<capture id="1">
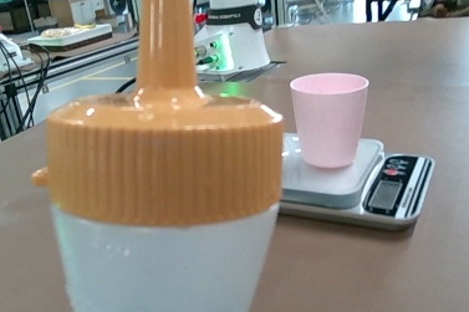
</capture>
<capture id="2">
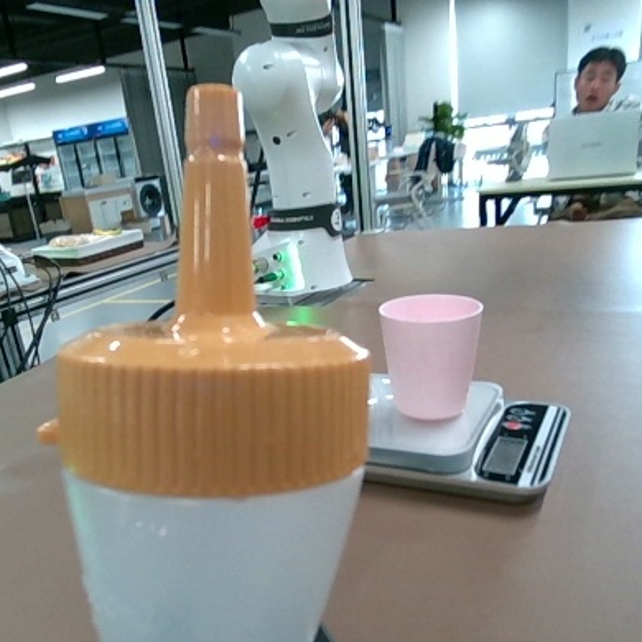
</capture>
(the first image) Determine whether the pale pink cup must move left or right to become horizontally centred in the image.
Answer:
left
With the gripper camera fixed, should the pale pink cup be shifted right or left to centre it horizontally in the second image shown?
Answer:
left
